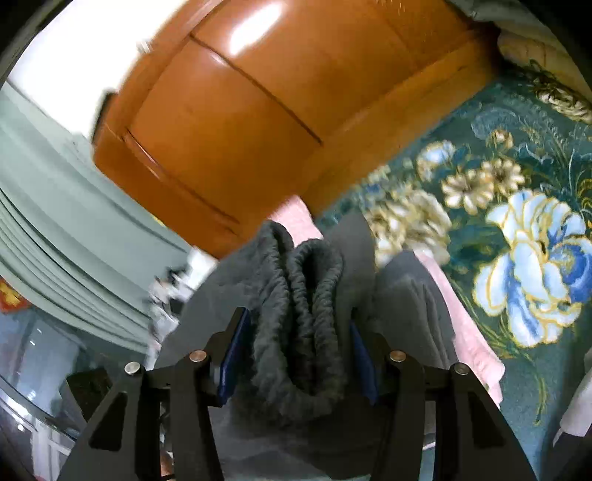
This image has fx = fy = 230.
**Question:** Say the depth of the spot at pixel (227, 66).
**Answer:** ~11.6 inches

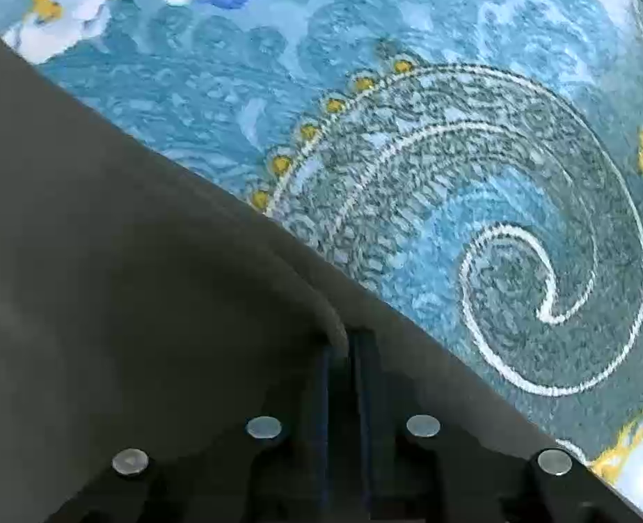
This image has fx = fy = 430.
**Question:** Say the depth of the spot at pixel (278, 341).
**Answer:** ~4.8 inches

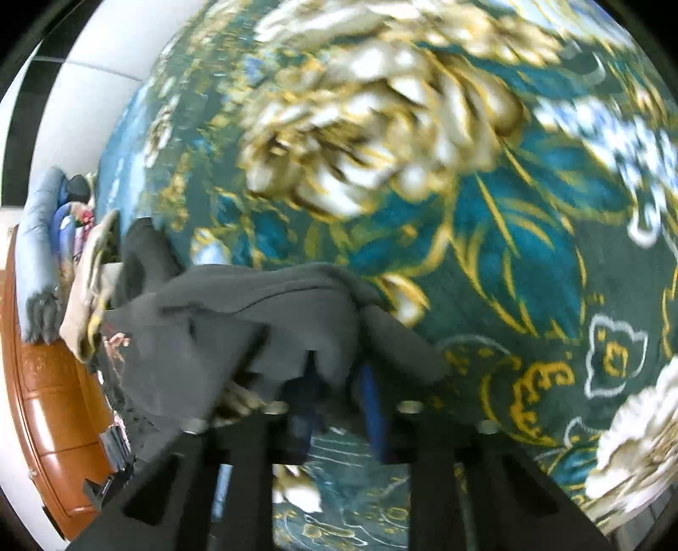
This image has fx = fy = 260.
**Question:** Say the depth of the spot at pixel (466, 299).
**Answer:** ~5.0 inches

